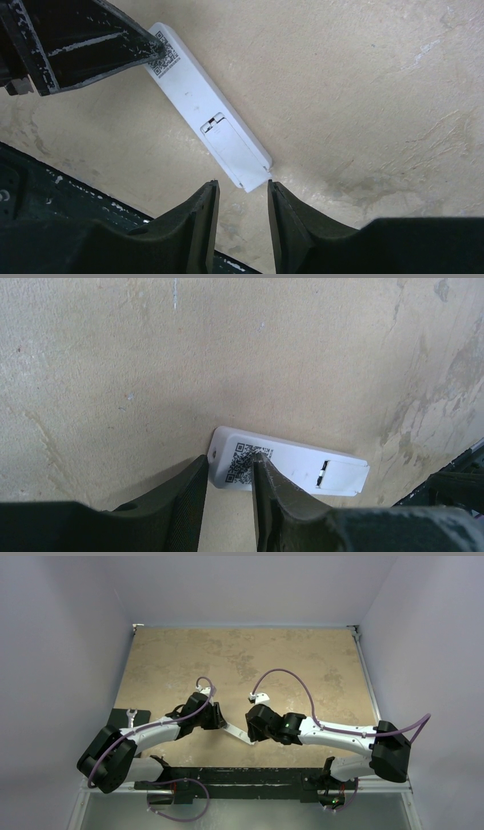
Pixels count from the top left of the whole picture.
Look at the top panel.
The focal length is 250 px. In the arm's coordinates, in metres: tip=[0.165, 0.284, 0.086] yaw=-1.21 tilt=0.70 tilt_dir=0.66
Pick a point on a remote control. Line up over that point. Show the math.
Remote control: at (211, 120)
Where the gripper would land: (260, 163)
Error right in the image ~ -0.039 m
Error up in the image ~ 0.034 m
Image right, in the arm's axes = (cos(yaw), sin(yaw)) = (cos(-1.21), sin(-1.21)) = (0.353, -0.936)
Image up, in the arm's axes = (-sin(yaw), cos(yaw)) = (0.936, 0.353)
Move = error right * image right + error up * image up = -0.039 * (0.353, -0.936) + 0.034 * (0.936, 0.353) = (0.018, 0.049) m
Target = tip + move = (0.165, 0.284) + (0.018, 0.049) = (0.183, 0.333) m
Length of the move = sqrt(0.018**2 + 0.049**2) = 0.052 m
Lined up before the move (within 0.02 m)? 0.052 >= 0.02, so no
